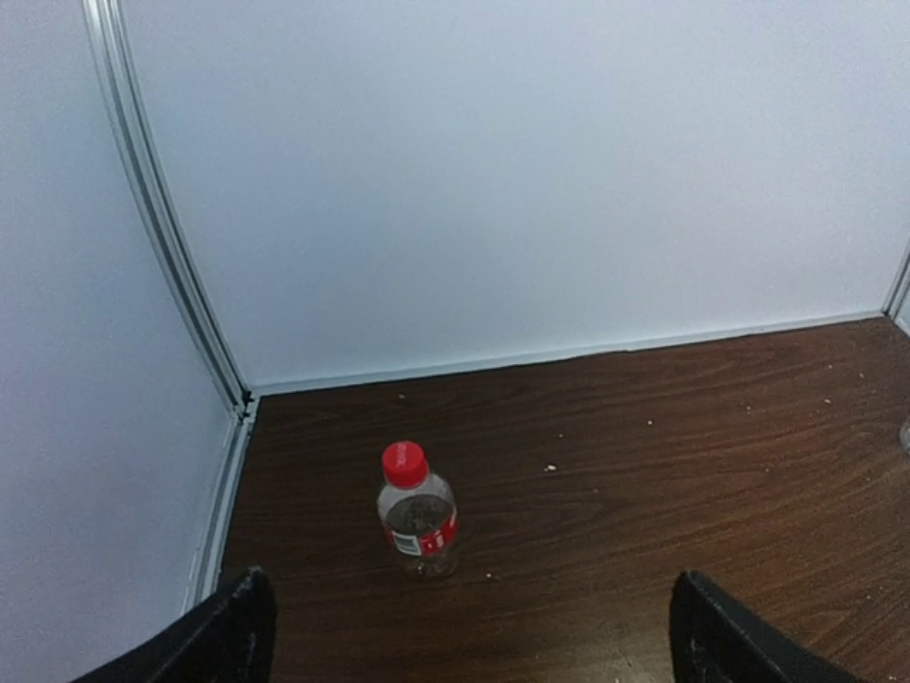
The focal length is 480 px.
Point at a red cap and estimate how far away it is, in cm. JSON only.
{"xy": [405, 468], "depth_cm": 32.3}
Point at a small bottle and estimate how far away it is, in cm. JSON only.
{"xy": [418, 515], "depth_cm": 34.6}
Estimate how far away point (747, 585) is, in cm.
36.6
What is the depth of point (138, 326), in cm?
43.1
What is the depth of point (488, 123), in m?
0.473
